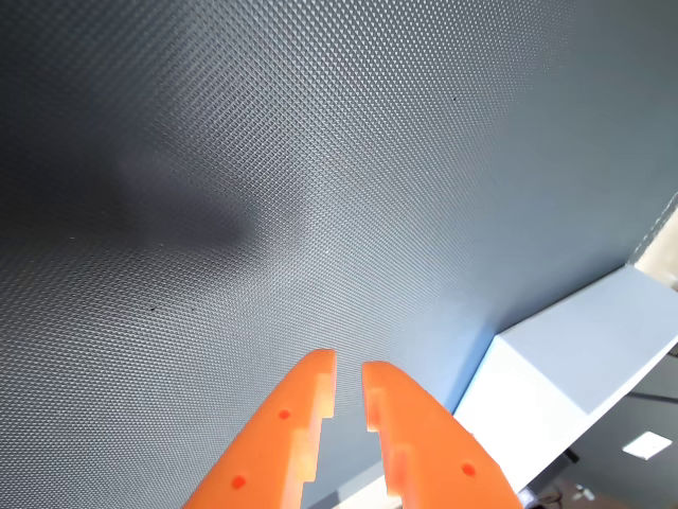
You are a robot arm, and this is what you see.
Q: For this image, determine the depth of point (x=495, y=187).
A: 220 mm
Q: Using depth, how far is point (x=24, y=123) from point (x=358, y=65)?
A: 102 mm
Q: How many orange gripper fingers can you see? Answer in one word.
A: Two
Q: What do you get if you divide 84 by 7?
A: It's 12
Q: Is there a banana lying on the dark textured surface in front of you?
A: No, there is no banana on the dark textured surface.
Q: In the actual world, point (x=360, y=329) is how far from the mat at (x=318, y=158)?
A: 124 mm
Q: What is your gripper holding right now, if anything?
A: My gripper isn't holding anything.
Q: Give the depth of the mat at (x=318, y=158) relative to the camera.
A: 145 mm
